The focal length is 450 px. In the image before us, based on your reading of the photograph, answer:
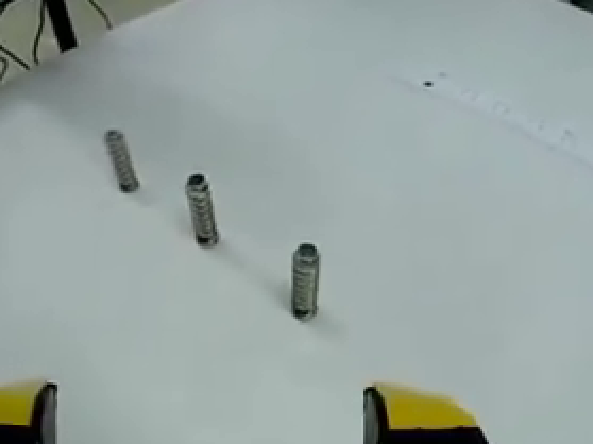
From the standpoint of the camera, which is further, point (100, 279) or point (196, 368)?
point (100, 279)

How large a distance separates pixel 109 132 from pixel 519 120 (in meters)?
0.407

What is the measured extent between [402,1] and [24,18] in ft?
11.475

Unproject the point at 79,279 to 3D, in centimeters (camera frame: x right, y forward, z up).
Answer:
(-15.3, 29.4, -4.3)

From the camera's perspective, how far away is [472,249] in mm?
315

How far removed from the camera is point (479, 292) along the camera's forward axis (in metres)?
0.289

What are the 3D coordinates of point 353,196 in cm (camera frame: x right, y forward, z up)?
(4.6, 35.4, 2.0)

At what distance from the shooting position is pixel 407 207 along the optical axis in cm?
34.6

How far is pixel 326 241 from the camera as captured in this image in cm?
32.2

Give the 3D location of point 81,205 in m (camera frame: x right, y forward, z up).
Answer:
(-0.179, 0.348, 0.013)

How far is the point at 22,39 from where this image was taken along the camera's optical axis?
2565 millimetres

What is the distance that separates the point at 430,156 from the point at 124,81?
0.364m

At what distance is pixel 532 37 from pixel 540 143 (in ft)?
1.042

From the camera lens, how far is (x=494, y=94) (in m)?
0.473

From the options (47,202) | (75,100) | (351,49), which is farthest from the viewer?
(351,49)

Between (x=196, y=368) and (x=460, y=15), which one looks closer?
(x=196, y=368)

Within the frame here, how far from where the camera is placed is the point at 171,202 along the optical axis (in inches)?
13.76

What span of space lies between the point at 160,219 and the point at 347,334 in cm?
16.7

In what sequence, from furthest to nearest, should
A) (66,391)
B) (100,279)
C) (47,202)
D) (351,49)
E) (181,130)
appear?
1. (351,49)
2. (181,130)
3. (47,202)
4. (100,279)
5. (66,391)

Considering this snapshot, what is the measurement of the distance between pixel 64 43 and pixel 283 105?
504 millimetres

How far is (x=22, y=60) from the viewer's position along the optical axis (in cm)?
233.5

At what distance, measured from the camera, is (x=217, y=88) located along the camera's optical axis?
47.9cm

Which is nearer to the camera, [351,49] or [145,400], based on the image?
[145,400]
